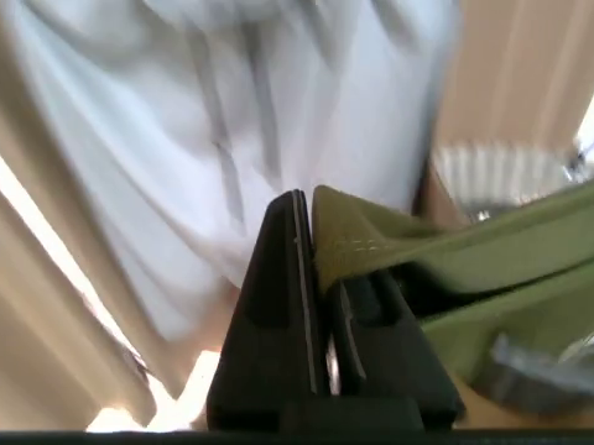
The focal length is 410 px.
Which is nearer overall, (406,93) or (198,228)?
(406,93)

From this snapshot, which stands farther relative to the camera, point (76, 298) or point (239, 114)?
point (76, 298)

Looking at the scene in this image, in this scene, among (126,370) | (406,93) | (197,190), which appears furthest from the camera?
(126,370)

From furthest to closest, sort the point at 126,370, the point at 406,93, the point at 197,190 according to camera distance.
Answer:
1. the point at 126,370
2. the point at 197,190
3. the point at 406,93

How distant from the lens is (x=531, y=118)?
106.2 cm

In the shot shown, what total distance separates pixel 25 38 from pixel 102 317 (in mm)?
460

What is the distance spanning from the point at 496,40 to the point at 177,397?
1.05m

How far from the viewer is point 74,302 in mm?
648

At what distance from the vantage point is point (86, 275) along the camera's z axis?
638 mm

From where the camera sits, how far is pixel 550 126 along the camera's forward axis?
1141mm

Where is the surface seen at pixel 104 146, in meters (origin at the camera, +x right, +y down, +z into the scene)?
(-0.236, -0.093, 0.481)

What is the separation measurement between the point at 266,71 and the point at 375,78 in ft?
0.35

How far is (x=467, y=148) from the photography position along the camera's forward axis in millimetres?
968

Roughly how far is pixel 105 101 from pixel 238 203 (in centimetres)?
19.3

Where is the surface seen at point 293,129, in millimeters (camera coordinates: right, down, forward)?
(-4, -95, 411)

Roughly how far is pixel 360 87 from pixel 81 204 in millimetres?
442

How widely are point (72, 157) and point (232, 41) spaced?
300 mm

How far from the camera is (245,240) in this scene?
1.654 feet

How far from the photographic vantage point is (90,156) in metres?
0.51

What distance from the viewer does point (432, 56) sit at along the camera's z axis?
0.33m

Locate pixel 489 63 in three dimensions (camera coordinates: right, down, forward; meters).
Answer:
(0.402, -0.334, 0.866)

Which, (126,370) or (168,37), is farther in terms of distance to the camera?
(126,370)

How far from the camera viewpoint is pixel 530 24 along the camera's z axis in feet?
2.85
